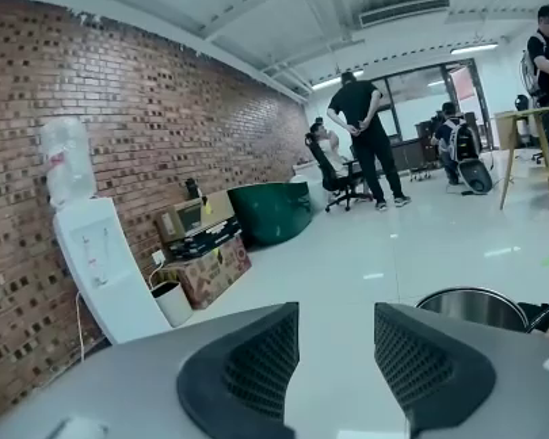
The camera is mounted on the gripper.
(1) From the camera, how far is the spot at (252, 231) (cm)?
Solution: ~217.2 centimeters
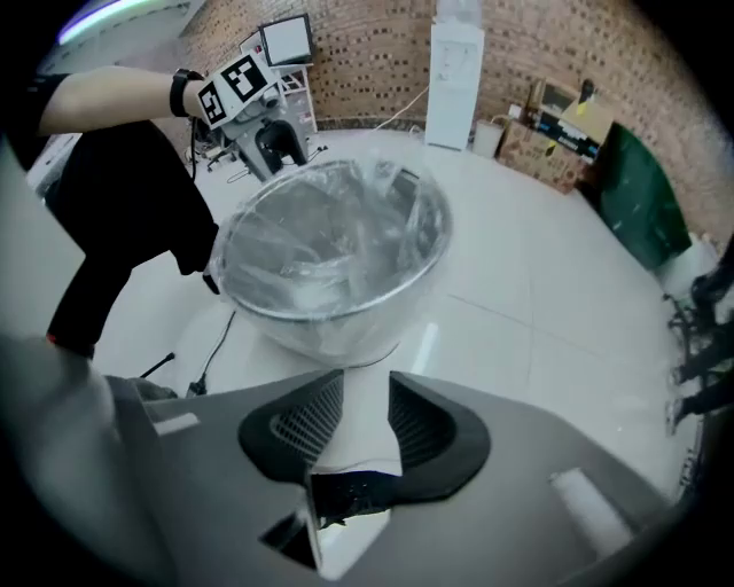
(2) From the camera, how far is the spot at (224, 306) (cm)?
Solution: ~44.9 centimeters
